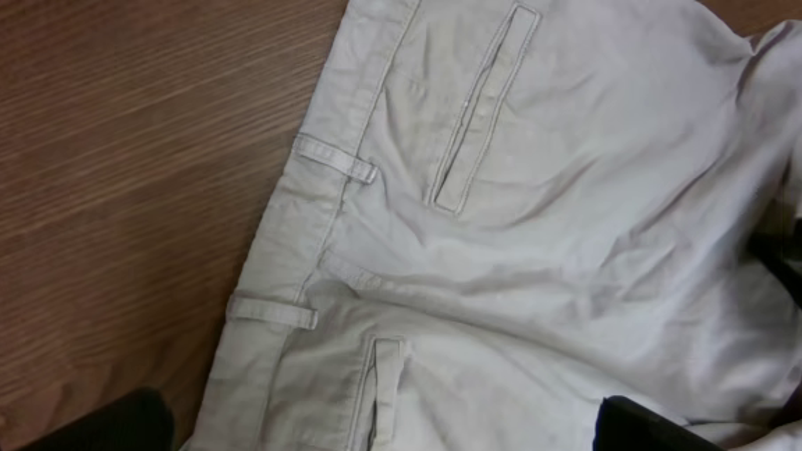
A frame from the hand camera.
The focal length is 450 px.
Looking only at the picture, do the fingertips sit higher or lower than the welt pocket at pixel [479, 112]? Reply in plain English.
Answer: The fingertips are lower in the picture.
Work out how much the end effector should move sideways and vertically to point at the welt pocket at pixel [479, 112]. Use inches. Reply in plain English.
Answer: To center the welt pocket at pixel [479, 112] on the tool axis, the gripper moves 2.6 inches right and 0.9 inches up.
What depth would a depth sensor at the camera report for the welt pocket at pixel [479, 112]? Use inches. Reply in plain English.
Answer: Looking through the camera, the welt pocket at pixel [479, 112] is about 12.0 inches away.
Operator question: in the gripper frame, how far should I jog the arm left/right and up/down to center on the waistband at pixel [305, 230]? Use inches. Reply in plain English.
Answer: To center the waistband at pixel [305, 230] on the tool axis, the gripper moves 1.9 inches left and 1.7 inches down.
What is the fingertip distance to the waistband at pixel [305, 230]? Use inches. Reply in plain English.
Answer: The waistband at pixel [305, 230] is located 8.1 inches from the end effector's fingertips.
